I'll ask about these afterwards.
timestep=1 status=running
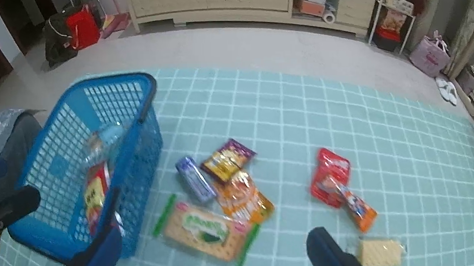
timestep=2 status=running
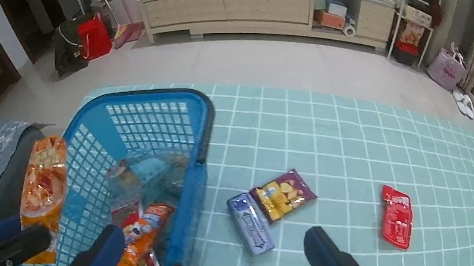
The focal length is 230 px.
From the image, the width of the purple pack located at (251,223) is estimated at 3.0 centimetres.
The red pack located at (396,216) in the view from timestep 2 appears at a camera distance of 23.3 centimetres.
